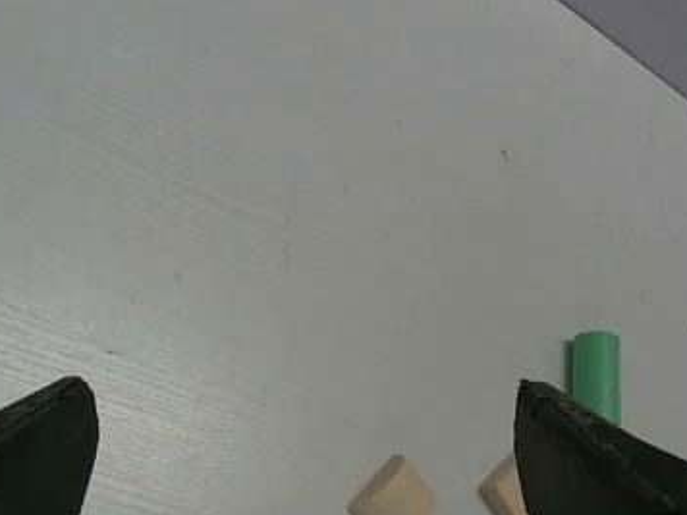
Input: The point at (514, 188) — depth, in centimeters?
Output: about 52.5 cm
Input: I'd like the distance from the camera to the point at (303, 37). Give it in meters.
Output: about 0.468 m
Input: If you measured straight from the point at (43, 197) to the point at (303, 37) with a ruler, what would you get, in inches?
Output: about 7.6 in
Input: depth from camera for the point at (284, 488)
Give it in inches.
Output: about 14.6 in
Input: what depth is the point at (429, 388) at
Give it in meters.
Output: about 0.436 m
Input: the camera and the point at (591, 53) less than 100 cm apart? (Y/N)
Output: Y
